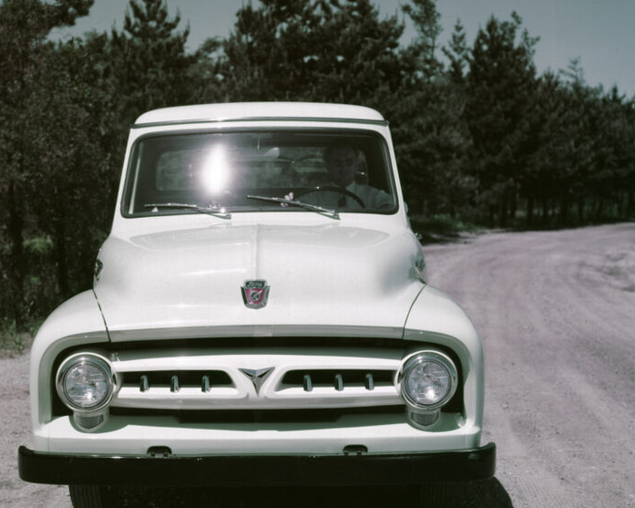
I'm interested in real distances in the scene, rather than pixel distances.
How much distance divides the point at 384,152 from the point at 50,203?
812 centimetres

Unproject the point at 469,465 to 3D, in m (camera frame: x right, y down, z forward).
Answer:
(0.62, 0.86, 3.55)

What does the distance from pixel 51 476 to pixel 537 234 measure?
39.8 meters

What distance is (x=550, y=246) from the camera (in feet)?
101

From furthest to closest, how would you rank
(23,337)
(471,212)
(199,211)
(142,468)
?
(471,212) > (23,337) > (199,211) > (142,468)

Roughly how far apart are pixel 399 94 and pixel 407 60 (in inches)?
60.0

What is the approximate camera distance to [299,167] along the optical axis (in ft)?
17.3

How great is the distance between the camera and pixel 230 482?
3.47 m

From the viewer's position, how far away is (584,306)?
13.9 m

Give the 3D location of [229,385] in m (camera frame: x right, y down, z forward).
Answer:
(-0.37, 0.54, 3.54)

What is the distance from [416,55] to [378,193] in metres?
28.5

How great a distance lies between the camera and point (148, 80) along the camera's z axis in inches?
1165

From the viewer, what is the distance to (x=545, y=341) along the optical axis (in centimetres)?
1036

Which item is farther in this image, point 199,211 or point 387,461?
point 199,211

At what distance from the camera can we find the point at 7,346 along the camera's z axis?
984 cm

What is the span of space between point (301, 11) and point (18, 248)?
25.5 meters

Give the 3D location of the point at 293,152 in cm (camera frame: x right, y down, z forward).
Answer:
(-15, -62, 526)

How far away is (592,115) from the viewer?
2300 inches

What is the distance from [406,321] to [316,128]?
200 cm

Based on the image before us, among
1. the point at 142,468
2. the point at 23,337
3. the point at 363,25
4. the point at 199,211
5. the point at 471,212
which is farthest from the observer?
the point at 471,212

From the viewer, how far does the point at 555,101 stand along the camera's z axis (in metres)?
52.7

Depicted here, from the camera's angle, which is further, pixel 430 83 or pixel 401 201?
pixel 430 83

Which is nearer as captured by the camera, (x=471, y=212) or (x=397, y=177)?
(x=397, y=177)
